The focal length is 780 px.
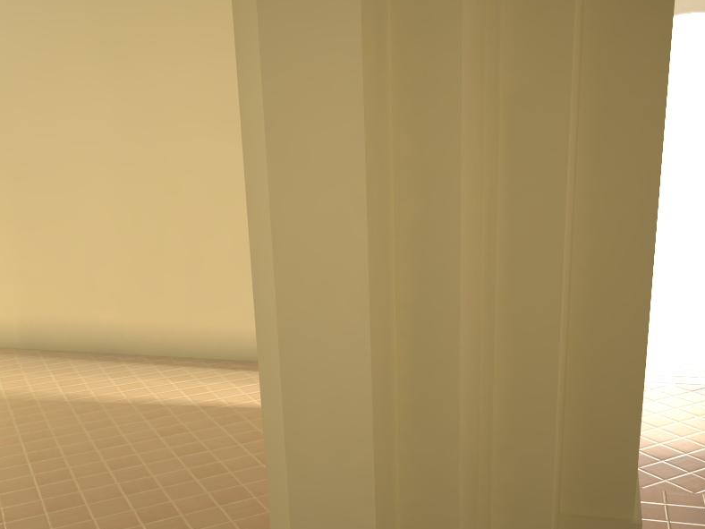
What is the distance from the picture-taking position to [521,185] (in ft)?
11.8

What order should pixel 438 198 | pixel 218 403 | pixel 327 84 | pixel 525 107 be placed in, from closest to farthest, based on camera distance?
pixel 327 84 < pixel 438 198 < pixel 525 107 < pixel 218 403

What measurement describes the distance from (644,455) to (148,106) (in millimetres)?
7190

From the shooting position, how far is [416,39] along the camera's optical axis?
9.51ft

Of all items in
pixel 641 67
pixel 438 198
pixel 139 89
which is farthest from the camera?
pixel 139 89

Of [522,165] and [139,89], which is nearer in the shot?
[522,165]

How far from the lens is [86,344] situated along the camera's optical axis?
11.1 m

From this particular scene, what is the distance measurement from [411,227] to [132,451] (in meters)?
5.18

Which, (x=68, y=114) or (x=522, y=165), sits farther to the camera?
(x=68, y=114)

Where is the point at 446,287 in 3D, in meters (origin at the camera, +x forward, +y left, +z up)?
(2.99, -0.36, -0.09)

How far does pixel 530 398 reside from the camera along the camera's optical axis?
12.2 feet

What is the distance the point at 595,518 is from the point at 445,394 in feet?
7.41

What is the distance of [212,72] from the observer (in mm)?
9931

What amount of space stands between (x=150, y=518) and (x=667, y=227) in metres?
22.4

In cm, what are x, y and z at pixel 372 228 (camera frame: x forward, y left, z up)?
(275, -7, 12)

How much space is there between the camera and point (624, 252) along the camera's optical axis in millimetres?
4451

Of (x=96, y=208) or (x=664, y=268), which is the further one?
(x=664, y=268)

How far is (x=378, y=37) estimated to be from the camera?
279cm

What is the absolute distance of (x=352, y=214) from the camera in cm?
269

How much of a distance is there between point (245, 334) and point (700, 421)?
5658mm

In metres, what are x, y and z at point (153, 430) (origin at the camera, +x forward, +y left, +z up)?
(7.82, 2.01, -1.66)

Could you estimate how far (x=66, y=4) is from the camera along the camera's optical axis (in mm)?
10388

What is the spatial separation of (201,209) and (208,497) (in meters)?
4.86
